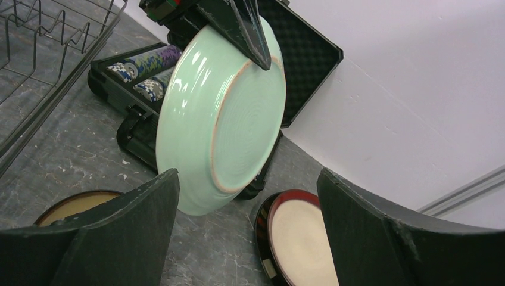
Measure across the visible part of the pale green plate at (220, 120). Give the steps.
Physical size ≈ 14.1 cm
Edges: (194, 214), (238, 50)
Size in pixels = sqrt((238 - 194)^2 + (214 - 50)^2) = 170 px
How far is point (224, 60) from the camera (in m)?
0.18
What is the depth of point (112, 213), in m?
0.08
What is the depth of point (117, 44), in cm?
54.6
